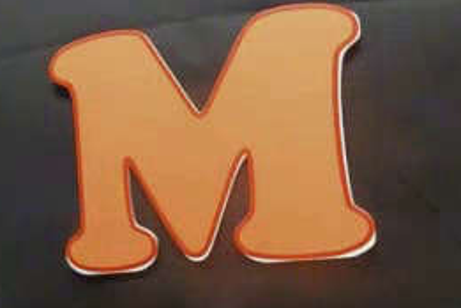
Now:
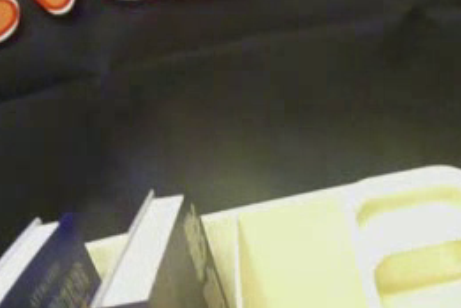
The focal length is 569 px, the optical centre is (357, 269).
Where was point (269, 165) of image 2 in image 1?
out of view
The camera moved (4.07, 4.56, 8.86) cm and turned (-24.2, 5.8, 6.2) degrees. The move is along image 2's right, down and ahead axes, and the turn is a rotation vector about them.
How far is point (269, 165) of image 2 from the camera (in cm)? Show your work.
In image 1: out of view, so can't triangulate
Depth ≈ 61.6 cm
